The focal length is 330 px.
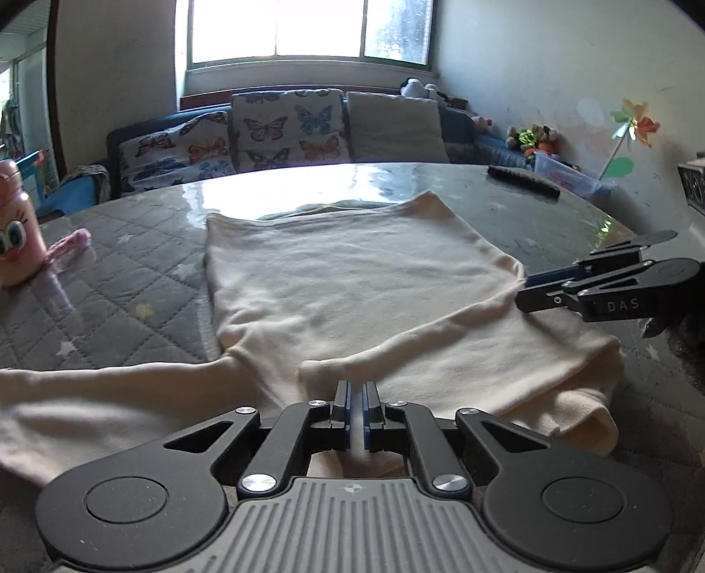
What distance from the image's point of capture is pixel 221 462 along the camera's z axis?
2.64 inches

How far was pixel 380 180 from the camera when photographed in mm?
492

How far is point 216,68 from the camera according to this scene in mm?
1738

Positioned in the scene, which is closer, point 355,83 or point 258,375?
point 258,375

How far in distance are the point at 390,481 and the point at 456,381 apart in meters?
0.142

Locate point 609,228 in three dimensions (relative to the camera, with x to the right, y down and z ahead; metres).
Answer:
(0.488, -0.156, 0.474)

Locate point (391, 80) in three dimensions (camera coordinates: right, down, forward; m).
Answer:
(0.300, -1.923, 2.257)

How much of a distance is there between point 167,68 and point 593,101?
2.377 metres

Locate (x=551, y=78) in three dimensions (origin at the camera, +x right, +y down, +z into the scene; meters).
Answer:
(1.210, -1.422, 1.361)

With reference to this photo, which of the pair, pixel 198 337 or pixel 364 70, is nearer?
pixel 198 337

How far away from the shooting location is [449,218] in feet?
1.229

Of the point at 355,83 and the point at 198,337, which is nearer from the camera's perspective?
the point at 198,337

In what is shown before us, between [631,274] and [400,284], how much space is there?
0.600ft

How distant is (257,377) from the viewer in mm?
170

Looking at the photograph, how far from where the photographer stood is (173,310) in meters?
0.230

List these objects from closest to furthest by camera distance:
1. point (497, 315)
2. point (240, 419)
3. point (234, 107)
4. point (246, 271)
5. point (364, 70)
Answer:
point (240, 419)
point (497, 315)
point (246, 271)
point (234, 107)
point (364, 70)

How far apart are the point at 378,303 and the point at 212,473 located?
201 mm

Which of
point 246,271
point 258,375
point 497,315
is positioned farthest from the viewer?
point 246,271

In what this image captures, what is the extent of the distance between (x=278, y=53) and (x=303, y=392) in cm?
279.0

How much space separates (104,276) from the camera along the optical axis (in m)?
0.260

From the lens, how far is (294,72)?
1.977m

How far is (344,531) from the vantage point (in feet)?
0.155

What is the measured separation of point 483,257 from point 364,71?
2611 millimetres
